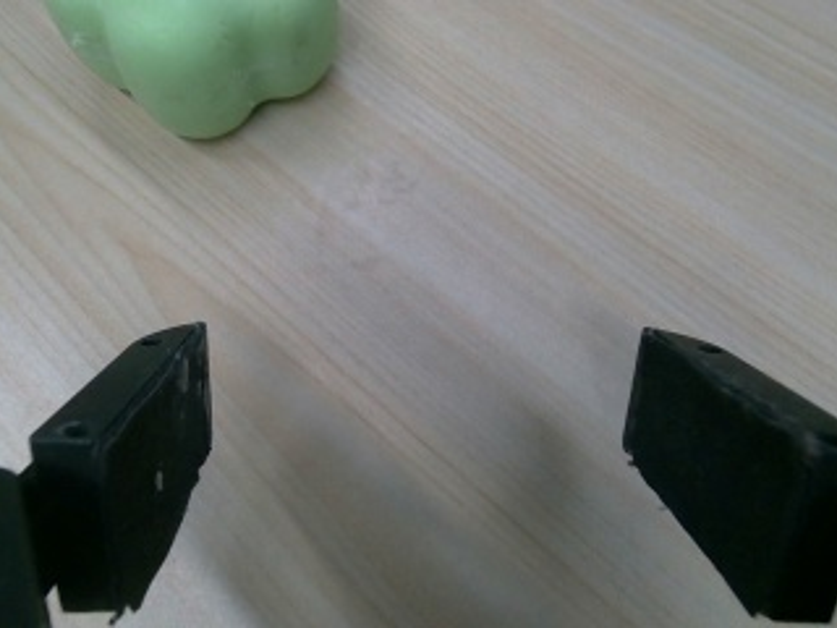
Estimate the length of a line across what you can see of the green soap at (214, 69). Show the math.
Physical span ≈ 5.5 cm
Endpoints: (92, 69), (325, 69)
Apparent span = 325 - 92 = 233 px
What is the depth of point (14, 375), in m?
0.13
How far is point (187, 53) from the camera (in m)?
0.12
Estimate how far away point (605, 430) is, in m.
0.12
